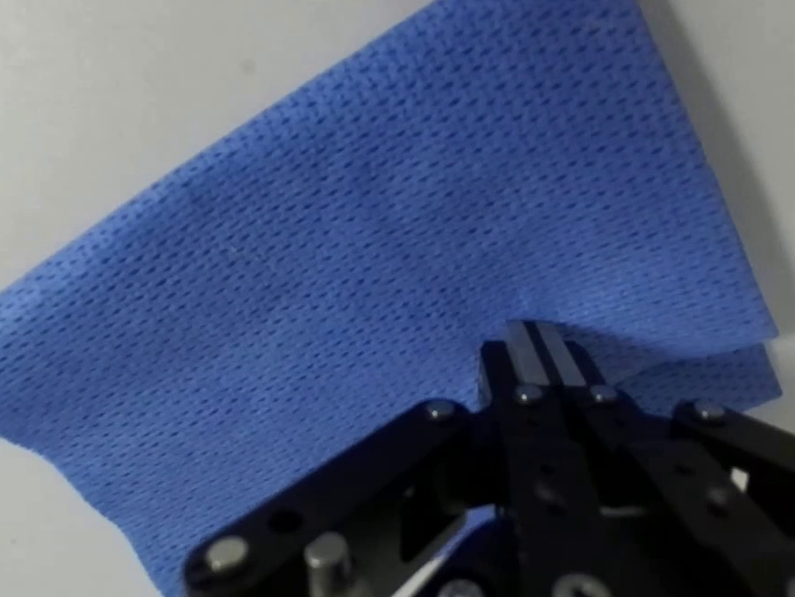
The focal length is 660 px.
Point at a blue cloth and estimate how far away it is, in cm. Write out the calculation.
Location: (289, 271)
Edges: (5, 438), (704, 153)
Size in pixels = √((704 − 5)² + (438 − 153)²) = 755 px
Physical size ≈ 18.4 cm
Depth = focal length × physical size / size in pixels = 660 × 18.4 / 755 = 16.1 cm
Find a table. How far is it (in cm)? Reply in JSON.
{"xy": [63, 99], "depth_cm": 15.8}
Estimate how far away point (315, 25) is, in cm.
15.2
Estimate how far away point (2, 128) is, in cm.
16.0
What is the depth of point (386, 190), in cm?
15.1
